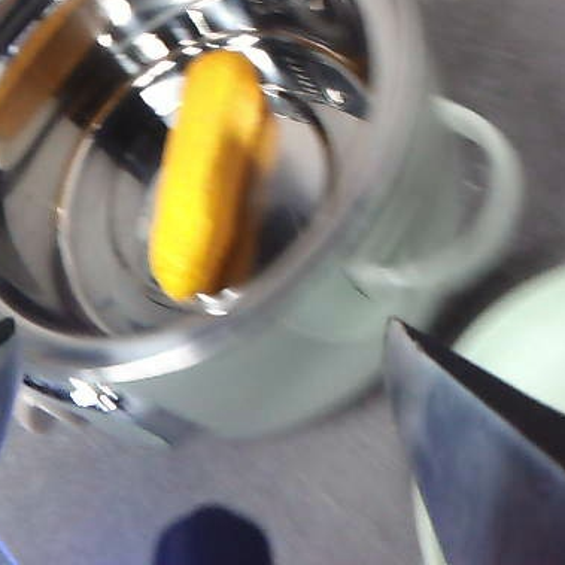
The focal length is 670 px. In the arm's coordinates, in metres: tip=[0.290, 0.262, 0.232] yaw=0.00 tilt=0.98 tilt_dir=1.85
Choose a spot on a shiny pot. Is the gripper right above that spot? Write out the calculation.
Shiny pot: pixel (60, 91)
Where the gripper would land: (375, 501)
Gap right in the image: about -0.133 m
Gap up in the image: about 0.204 m
Image right, in the arm's axes = (cos(yaw), sin(yaw)) = (cos(0.00), sin(0.00)) = (1.000, 0.000)
Image up, in the arm's axes = (-sin(yaw), cos(yaw)) = (0.000, 1.000)
Move = gap right * image right + gap up * image up = -0.133 * (1.000, 0.000) + 0.204 * (0.000, 1.000) = (-0.133, 0.204) m
Target = tip + move = (0.290, 0.262) + (-0.133, 0.204) = (0.157, 0.466) m
Distance to move = sqrt((-0.133)^2 + 0.204^2) = 0.244 m
Lined up (within 0.02 m)? 0.244 >= 0.02, so no
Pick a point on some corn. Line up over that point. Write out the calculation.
Corn: pixel (215, 143)
Where the gripper would land: (375, 501)
Gap right in the image: about -0.043 m
Gap up in the image: about 0.148 m
Image right, in the arm's axes = (cos(yaw), sin(yaw)) = (cos(0.00), sin(0.00)) = (1.000, 0.000)
Image up, in the arm's axes = (-sin(yaw), cos(yaw)) = (0.000, 1.000)
Move = gap right * image right + gap up * image up = -0.043 * (1.000, 0.000) + 0.148 * (0.000, 1.000) = (-0.043, 0.148) m
Target = tip + move = (0.290, 0.262) + (-0.043, 0.148) = (0.247, 0.410) m
Distance to move = sqrt((-0.043)^2 + 0.148^2) = 0.154 m
Lined up before moving (within 0.02 m)? 0.154 >= 0.02, so no
